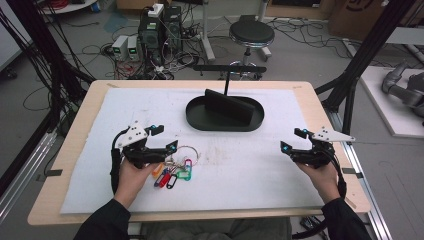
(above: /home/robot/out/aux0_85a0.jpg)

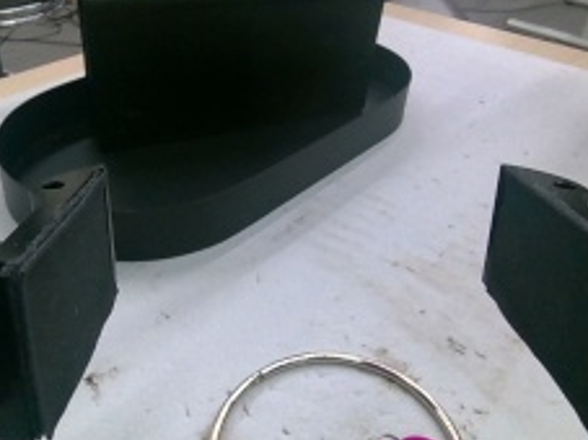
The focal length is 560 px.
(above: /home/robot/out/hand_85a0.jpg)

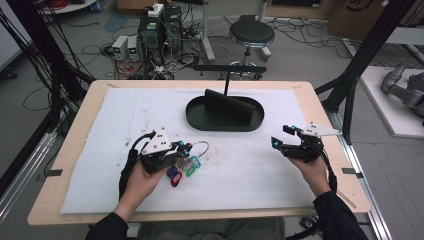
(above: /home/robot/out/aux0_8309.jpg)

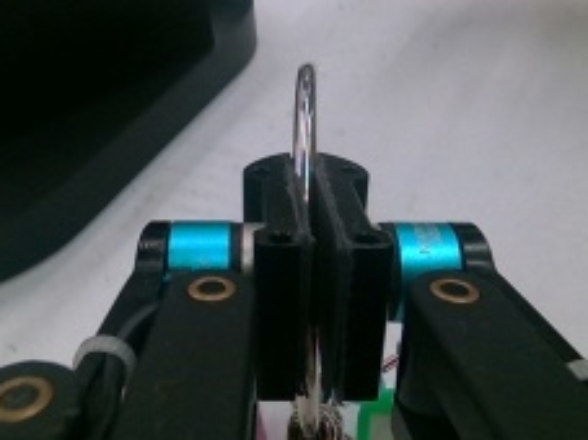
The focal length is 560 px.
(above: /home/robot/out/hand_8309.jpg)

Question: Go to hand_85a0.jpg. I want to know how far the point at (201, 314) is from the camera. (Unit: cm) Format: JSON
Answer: {"answer_cm": 23.9}

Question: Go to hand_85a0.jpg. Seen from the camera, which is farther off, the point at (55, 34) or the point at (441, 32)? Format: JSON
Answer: {"answer": "point at (55, 34)"}

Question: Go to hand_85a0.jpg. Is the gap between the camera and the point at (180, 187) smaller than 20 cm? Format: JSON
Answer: {"answer": false}

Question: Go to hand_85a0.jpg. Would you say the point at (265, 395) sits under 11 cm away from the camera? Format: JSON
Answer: {"answer": false}

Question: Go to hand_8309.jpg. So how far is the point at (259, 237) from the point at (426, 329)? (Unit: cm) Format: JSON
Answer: {"answer_cm": 2.8}

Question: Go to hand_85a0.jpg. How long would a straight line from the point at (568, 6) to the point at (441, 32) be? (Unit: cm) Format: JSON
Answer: {"answer_cm": 292.7}

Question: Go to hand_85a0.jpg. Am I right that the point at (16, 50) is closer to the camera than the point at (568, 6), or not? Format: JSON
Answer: {"answer": true}

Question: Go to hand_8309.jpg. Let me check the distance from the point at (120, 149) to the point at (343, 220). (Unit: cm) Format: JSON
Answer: {"answer_cm": 20.3}

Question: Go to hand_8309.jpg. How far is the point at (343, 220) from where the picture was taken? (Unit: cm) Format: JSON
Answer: {"answer_cm": 8.9}

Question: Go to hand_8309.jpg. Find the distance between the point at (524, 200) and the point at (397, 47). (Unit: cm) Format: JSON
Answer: {"answer_cm": 14.4}

